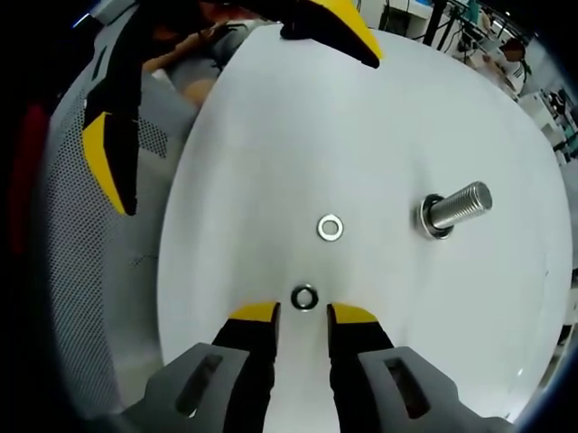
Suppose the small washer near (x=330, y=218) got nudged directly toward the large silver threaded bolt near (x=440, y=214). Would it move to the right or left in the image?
Right.
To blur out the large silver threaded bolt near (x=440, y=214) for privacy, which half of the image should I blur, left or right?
Right.
